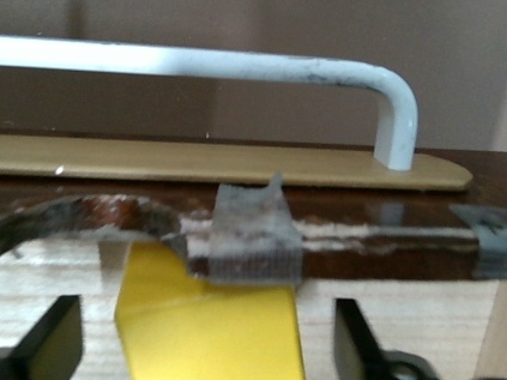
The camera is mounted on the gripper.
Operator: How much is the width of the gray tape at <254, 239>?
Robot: 0.7 inches
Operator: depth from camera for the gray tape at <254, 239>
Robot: 4.0 inches
